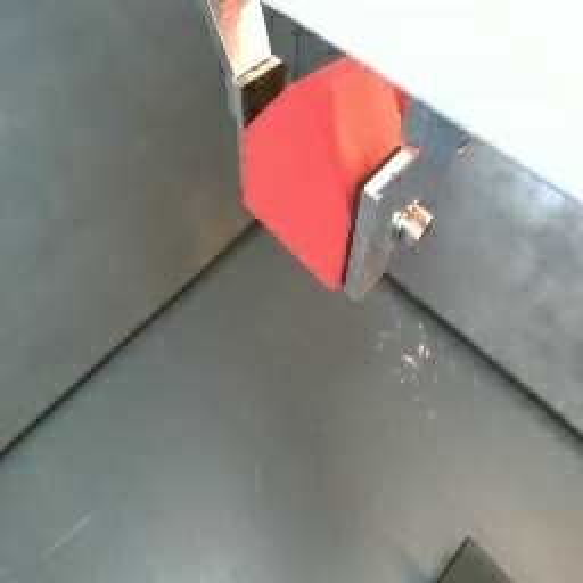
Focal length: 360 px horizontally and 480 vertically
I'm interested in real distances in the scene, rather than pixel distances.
how far is it point <119, 278> to point <251, 108>
Answer:
18.7 cm
At which pixel can you see any block, and how far away, in centimeters?
Answer:
<308, 149>, 12.6 cm
